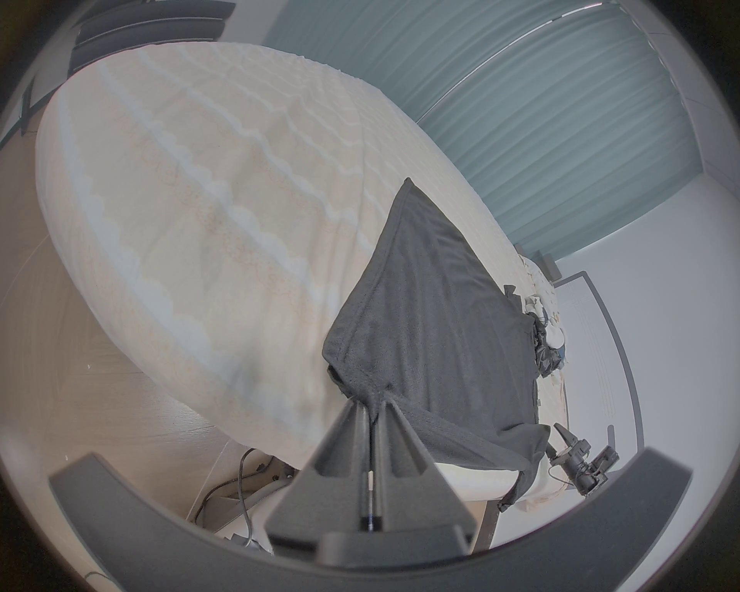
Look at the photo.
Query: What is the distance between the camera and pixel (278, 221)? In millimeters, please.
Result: The depth is 137 millimeters.
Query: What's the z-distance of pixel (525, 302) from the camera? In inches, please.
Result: I'd say 27.6 inches.
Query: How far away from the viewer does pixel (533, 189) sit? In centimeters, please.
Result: 117.6 centimeters.
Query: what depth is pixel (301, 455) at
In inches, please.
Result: Roughly 4.0 inches.
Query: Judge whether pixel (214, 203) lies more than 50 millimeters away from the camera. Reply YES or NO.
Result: YES
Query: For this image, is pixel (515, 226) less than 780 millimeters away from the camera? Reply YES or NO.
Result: NO
